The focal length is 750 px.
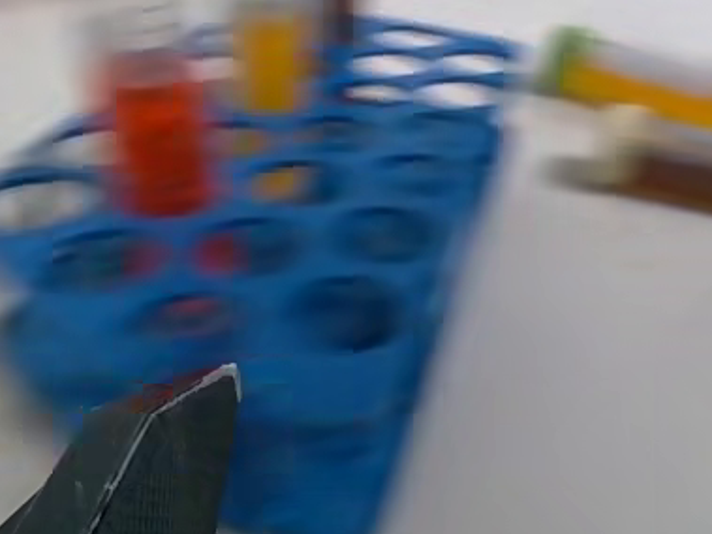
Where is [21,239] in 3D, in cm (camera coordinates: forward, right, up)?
(19.5, -8.4, 0.7)

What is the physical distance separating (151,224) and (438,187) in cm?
8.3

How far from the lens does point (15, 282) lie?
18.1 cm

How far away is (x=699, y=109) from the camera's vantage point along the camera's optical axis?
1.218ft

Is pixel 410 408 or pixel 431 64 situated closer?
pixel 410 408

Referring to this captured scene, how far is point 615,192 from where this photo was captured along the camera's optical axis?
1.043 ft

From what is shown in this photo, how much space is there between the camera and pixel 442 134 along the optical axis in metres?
0.26

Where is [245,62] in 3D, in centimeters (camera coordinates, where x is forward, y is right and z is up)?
(25.0, -3.5, 6.6)

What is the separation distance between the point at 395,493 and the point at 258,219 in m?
0.08

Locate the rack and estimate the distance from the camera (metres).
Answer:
(263, 249), 0.201 metres

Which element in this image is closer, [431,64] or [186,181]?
[186,181]

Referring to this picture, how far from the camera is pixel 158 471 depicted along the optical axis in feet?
0.24

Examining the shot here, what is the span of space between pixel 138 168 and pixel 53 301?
0.137 ft

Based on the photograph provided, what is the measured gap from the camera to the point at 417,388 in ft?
0.68

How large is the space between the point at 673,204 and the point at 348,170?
0.535 feet

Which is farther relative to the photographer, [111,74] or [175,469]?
[111,74]

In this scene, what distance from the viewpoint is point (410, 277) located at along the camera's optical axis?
18.5cm

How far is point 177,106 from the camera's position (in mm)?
191
